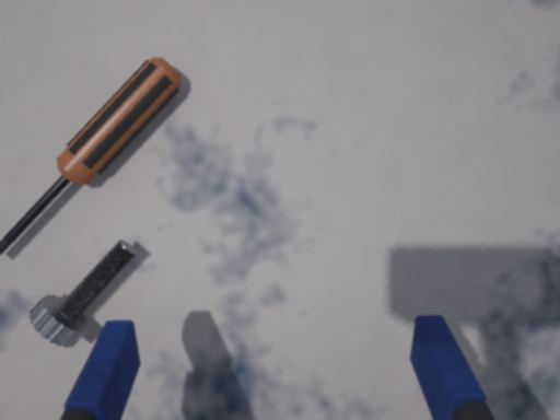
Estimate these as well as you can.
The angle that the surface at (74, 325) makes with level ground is 89 degrees.
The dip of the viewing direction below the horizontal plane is 88 degrees.
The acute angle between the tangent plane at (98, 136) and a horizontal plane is 7 degrees.
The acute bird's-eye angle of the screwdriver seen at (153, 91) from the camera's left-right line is 47 degrees.
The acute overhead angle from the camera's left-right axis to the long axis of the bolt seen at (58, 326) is 48 degrees.
